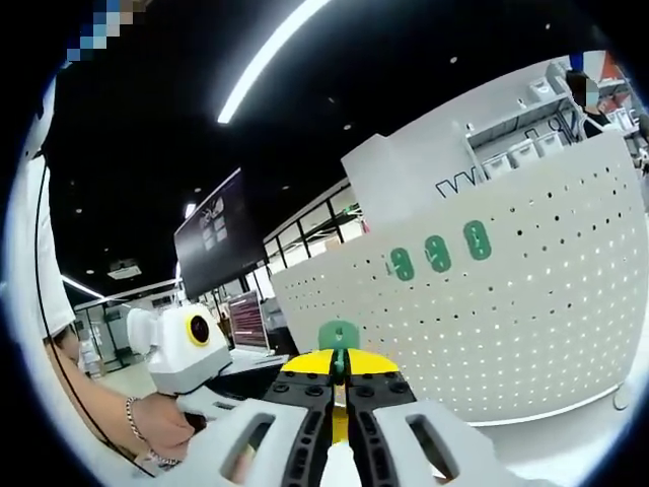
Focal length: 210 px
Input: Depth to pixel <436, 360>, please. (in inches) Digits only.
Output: 10.2
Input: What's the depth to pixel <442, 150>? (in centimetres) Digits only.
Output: 225.3
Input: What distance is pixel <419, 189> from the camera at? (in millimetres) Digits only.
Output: 2555
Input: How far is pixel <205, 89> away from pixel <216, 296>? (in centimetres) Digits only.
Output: 371.1
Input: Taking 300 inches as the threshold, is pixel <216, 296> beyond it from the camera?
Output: no
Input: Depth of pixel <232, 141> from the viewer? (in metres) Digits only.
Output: 2.135
